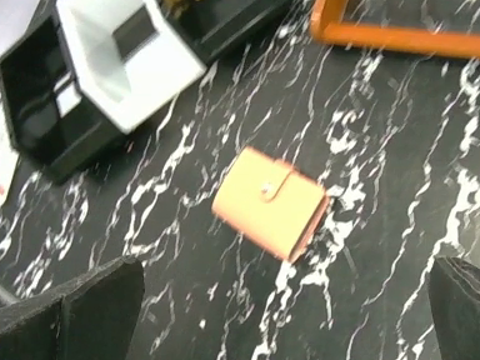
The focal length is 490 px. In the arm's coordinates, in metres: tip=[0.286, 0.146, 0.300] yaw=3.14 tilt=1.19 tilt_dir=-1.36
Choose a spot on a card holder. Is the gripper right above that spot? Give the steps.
Card holder: pixel (274, 204)
Where the gripper would land: (456, 309)
Error right in the picture: about -0.155 m
Error up in the picture: about 0.101 m
Picture right, in the arm's axes = (cos(yaw), sin(yaw)) = (cos(3.14), sin(3.14)) = (-1.000, 0.002)
Picture up, in the arm's axes = (-sin(yaw), cos(yaw)) = (-0.002, -1.000)
Move = error right * picture right + error up * picture up = -0.155 * (-1.000, 0.002) + 0.101 * (-0.002, -1.000) = (0.155, -0.101) m
New position = tip + move = (0.286, 0.146) + (0.155, -0.101) = (0.441, 0.045) m
Distance to move = sqrt(0.155^2 + (-0.101)^2) = 0.185 m
Lined up (within 0.02 m)? 0.185 >= 0.02, so no
